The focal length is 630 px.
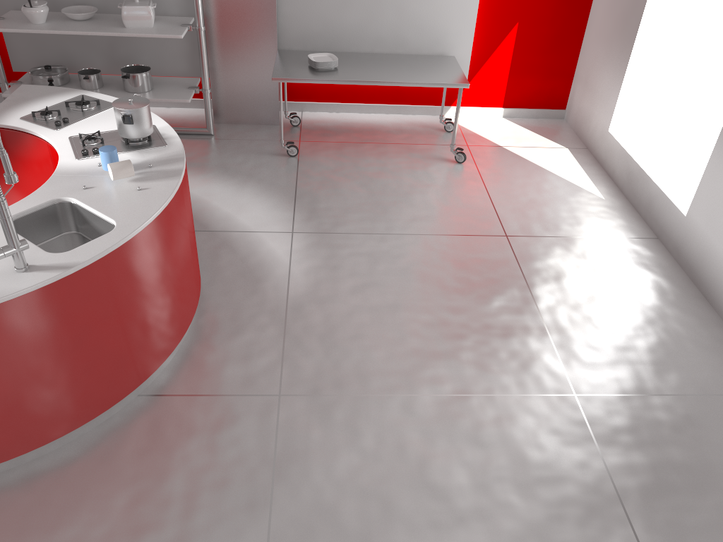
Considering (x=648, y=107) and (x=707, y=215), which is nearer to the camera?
(x=707, y=215)

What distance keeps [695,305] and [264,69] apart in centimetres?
387

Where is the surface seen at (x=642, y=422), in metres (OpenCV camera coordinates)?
(1.38, 0.74, 3.07)

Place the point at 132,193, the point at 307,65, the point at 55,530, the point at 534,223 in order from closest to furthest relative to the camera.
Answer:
the point at 55,530, the point at 132,193, the point at 534,223, the point at 307,65

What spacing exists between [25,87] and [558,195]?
3.84 metres

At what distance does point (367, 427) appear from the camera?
2.96 metres

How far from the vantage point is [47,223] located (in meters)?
2.83

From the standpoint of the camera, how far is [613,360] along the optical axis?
342cm

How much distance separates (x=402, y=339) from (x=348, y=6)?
3176mm

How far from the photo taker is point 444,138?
572cm

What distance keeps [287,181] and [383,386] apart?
227 centimetres

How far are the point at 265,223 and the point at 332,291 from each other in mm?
902

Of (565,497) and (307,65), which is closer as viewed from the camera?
(565,497)

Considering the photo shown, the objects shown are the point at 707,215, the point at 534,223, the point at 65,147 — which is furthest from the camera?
the point at 534,223

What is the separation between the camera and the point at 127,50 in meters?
5.39

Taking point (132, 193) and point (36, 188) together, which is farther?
point (36, 188)

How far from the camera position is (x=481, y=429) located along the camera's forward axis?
2988 millimetres

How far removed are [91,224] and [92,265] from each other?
1.40ft

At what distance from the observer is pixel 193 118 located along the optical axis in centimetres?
580

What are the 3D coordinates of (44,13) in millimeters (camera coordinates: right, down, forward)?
(-2431, -1971, 4796)

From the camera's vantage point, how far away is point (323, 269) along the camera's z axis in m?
3.98

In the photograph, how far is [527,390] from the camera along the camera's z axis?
3208mm

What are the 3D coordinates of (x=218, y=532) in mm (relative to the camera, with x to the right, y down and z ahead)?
(-570, 1043, 2496)
